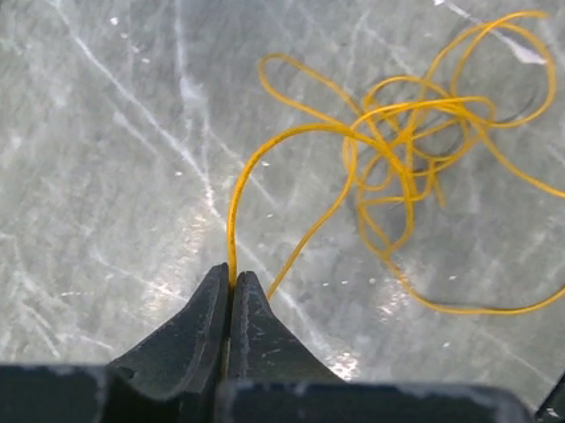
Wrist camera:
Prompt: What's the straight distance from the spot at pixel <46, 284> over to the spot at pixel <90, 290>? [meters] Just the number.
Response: 0.028

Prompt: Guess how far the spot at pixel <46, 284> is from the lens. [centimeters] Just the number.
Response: 30.6

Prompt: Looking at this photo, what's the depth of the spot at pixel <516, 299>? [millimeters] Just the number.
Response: 292

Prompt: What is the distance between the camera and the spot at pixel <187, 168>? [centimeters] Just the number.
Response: 29.7

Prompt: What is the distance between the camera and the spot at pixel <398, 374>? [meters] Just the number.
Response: 0.297

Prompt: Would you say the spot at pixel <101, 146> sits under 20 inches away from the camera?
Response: yes

